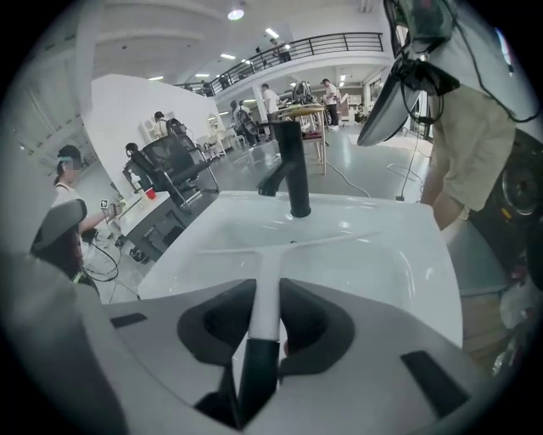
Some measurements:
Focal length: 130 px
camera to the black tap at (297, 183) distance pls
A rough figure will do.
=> Roughly 23 centimeters.
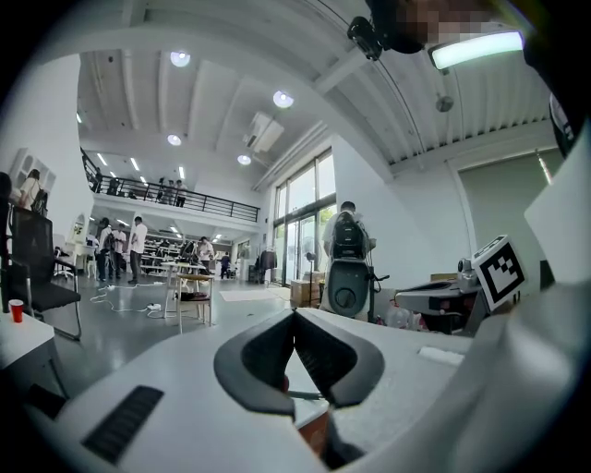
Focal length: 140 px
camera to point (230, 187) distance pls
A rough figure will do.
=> Roughly 601 centimeters.
